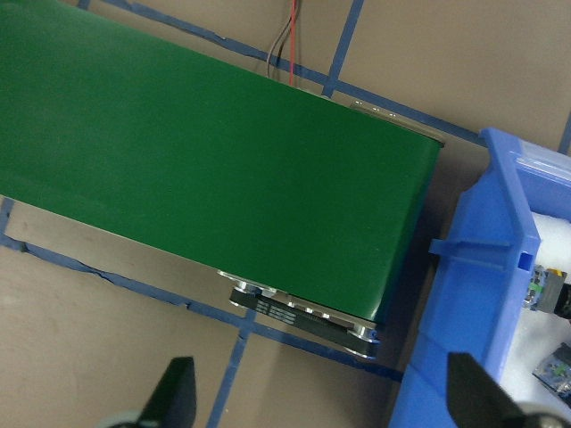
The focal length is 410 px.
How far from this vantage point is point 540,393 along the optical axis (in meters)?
0.368

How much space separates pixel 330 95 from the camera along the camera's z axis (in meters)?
0.389

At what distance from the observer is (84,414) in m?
0.379

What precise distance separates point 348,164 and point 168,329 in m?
0.224

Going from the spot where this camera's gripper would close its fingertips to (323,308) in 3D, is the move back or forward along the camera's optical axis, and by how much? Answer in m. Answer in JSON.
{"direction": "forward", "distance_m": 0.153}

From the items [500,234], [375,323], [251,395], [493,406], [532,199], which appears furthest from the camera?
[251,395]

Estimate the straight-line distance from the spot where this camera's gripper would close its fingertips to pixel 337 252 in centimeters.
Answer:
16.0

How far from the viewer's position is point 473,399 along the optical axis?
0.124 m

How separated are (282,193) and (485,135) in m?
0.183

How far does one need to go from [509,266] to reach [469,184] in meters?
0.152

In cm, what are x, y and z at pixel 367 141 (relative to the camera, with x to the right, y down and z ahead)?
(6.1, -5.6, 31.7)

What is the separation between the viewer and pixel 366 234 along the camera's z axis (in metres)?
0.317

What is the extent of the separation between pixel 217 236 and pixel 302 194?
0.071m

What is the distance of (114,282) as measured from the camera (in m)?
0.379

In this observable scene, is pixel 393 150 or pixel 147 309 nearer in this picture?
pixel 393 150

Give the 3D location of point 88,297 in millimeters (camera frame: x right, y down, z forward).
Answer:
(-182, 76, 380)

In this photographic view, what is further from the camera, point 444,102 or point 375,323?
point 444,102

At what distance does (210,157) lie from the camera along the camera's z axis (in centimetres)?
31.3

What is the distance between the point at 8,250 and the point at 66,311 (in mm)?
77

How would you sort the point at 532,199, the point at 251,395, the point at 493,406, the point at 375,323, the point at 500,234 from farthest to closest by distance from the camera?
1. the point at 251,395
2. the point at 532,199
3. the point at 375,323
4. the point at 500,234
5. the point at 493,406

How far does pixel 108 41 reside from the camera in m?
0.309

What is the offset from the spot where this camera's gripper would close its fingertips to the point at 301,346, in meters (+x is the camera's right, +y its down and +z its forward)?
(0.001, 0.065, 0.226)

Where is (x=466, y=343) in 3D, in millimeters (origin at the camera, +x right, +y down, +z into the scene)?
(126, 92, 293)

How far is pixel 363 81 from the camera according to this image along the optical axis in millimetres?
391

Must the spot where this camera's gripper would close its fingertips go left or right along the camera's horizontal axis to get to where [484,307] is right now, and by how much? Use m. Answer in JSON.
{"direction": "right", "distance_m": 0.122}

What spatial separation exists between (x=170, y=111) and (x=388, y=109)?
20.1 centimetres
